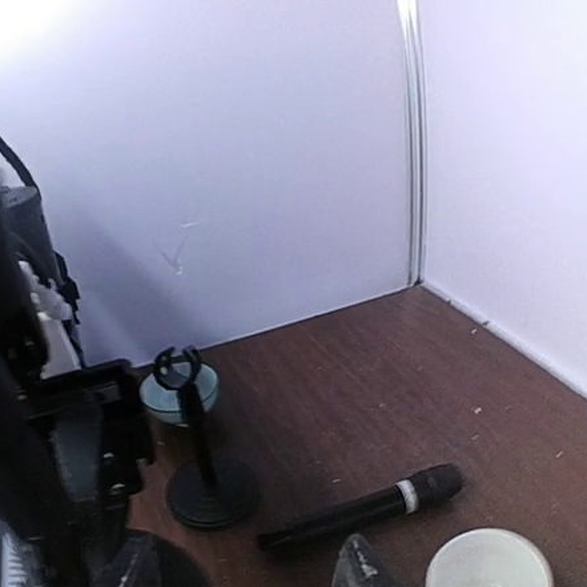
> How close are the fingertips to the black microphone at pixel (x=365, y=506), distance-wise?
Approximately 0.400 m
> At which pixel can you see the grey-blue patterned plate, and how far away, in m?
No grey-blue patterned plate in view, so I can't say.
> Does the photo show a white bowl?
Yes
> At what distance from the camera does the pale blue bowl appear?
Approximately 0.428 m
